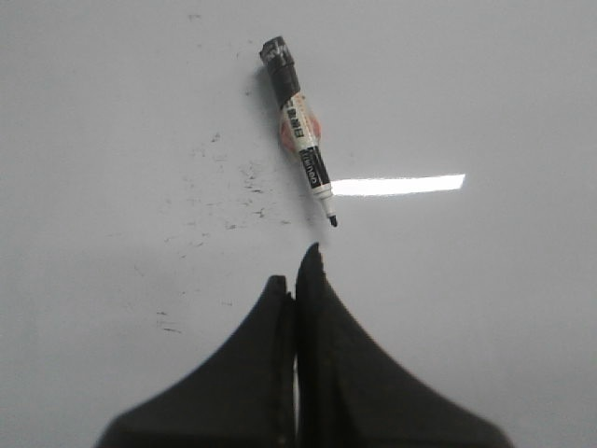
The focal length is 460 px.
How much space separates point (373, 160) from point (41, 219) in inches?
9.68

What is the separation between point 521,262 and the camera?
33.9cm

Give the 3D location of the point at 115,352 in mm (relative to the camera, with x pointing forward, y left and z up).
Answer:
(331, 132, -107)

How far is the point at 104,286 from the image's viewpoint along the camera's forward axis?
13.12 inches

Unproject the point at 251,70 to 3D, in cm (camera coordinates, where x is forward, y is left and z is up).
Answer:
(34.1, 3.6, 9.9)

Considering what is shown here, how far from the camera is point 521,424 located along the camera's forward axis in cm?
33.6

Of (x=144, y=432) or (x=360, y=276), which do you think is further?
(x=360, y=276)

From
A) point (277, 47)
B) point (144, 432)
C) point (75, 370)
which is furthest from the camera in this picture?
point (75, 370)

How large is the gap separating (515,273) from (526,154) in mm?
89

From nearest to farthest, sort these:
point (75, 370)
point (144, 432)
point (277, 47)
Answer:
point (144, 432) < point (277, 47) < point (75, 370)

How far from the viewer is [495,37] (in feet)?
1.128

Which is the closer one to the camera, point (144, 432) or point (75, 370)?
point (144, 432)

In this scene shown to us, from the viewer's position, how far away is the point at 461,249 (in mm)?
339

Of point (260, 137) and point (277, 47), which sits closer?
point (277, 47)

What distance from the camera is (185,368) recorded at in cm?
33.2

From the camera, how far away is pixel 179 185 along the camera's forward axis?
337mm

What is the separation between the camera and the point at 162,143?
33.7 cm

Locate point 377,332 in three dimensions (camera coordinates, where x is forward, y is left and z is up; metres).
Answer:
(0.335, -0.057, -0.095)

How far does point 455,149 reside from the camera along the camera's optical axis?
34.1cm

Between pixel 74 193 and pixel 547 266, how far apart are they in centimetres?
35.0

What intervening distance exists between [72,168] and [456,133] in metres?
0.283

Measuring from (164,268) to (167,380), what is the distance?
0.080 m

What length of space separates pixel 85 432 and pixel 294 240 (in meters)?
0.202
